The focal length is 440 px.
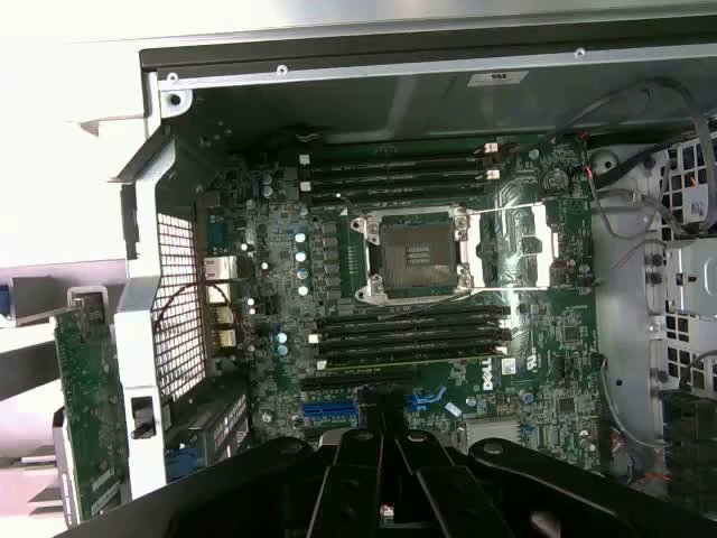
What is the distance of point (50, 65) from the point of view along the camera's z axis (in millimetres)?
196

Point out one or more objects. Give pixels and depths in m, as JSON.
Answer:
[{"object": "motherboard", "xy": [528, 337], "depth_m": 0.356}]

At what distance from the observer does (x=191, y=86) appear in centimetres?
20.1

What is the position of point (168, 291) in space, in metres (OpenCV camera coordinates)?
(-0.109, 0.010, 0.254)

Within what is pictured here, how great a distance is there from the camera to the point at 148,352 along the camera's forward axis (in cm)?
20.1

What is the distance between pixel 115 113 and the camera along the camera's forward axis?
19.8cm

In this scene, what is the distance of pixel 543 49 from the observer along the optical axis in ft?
0.697

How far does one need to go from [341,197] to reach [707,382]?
1.023ft

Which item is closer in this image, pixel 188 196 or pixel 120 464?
pixel 188 196

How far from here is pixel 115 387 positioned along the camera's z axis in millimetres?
338

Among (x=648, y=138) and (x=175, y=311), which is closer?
(x=175, y=311)

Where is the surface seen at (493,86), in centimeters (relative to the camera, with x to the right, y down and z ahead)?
(7.9, -10.9, 25.5)

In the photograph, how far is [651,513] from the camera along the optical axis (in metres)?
0.078

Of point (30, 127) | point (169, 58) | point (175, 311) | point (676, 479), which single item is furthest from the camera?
point (30, 127)

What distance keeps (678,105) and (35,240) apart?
1.672ft

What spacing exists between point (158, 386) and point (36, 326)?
0.774ft

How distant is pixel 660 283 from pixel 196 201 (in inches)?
15.05

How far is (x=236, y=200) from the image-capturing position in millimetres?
349
